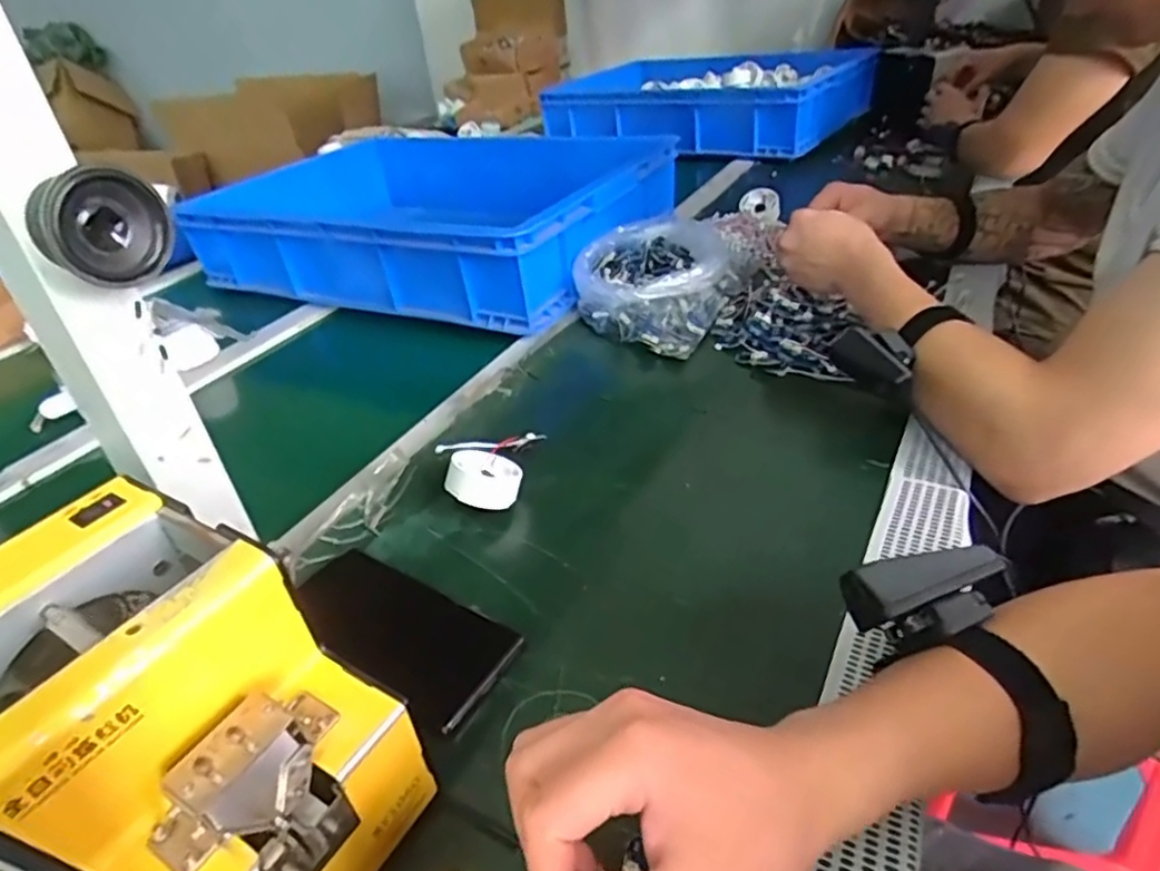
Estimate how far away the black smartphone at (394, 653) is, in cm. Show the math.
Opposite edges: (317, 570), (484, 696)
True size across the line of sight ~ 13.4 cm
Apparent size = sqrt((484 - 317)**2 + (696 - 570)**2) = 209 px
Focal length ~ 680 px
Distance from the camera = focal length * true size / apparent size = 680 * 13.4 / 209 = 43.6 cm
